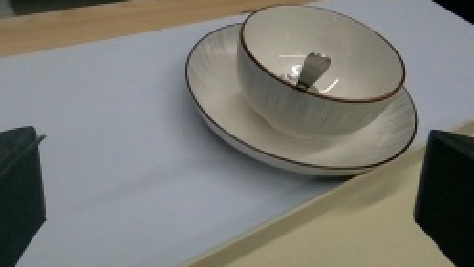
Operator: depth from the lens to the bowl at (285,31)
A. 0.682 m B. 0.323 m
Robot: B
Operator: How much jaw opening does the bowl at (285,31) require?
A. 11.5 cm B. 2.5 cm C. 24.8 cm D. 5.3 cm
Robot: A
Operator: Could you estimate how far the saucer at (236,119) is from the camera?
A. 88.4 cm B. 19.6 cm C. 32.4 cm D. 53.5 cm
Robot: C
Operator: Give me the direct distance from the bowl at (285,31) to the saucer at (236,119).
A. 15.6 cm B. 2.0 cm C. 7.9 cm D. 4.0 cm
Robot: C
